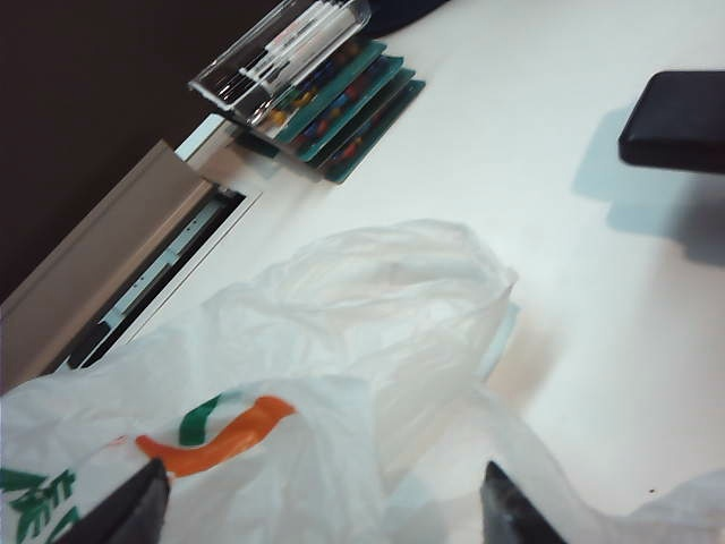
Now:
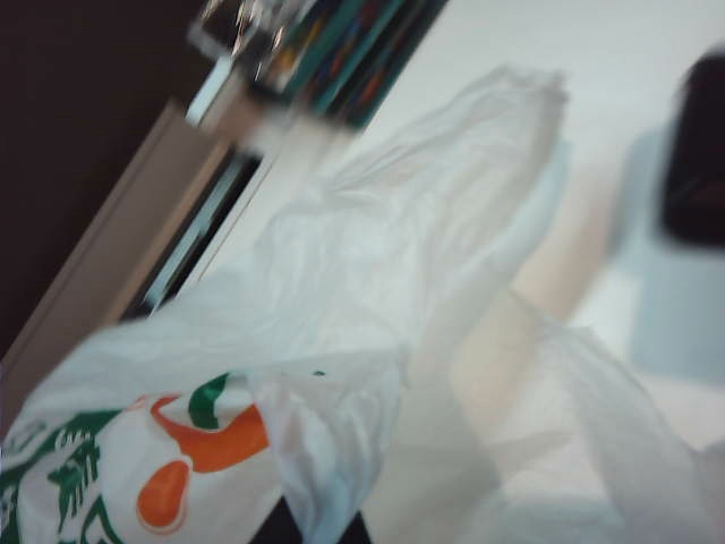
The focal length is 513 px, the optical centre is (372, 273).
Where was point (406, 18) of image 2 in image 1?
[387, 97]
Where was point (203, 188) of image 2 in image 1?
[180, 221]
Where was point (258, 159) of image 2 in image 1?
[239, 199]
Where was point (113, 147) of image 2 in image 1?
[99, 173]
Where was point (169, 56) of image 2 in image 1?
[168, 100]
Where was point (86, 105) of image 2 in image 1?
[82, 130]
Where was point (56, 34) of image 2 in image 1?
[68, 63]
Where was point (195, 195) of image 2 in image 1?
[171, 226]
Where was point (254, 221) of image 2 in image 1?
[228, 253]
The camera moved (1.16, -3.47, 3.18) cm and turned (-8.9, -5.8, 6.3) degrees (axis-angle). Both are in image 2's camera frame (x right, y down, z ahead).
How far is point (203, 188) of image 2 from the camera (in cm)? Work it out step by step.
Match in image 1: (180, 221)
Lens distortion: small
With the camera's turn undone = (180, 221) rotated by (8.9, 5.8, -6.3) degrees = (224, 160)
Parallax in y = 160 - 188 = -28 px
Pixels from centre = 160 - 273 = -113 px
Depth = (focal length * move down - pixels from centre * move ahead) / parallax = (513 * (-3.47) - (-113) * 3.18) / (-28) = (-1780.11 - (-359.34)) / (-28) = -1420.77 / (-28) = 50.7 cm
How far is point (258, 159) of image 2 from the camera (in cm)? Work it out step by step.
Match in image 1: (239, 199)
Lens distortion: small
With the camera's turn undone = (239, 199) rotated by (8.9, 5.8, -6.3) degrees = (278, 130)
Parallax in y = 130 - 159 = -29 px
Pixels from centre = 130 - 273 = -143 px
Depth = (focal length * move down - pixels from centre * move ahead) / parallax = (513 * (-3.47) - (-143) * 3.18) / (-29) = (-1780.11 - (-454.74)) / (-29) = -1325.37 / (-29) = 45.7 cm
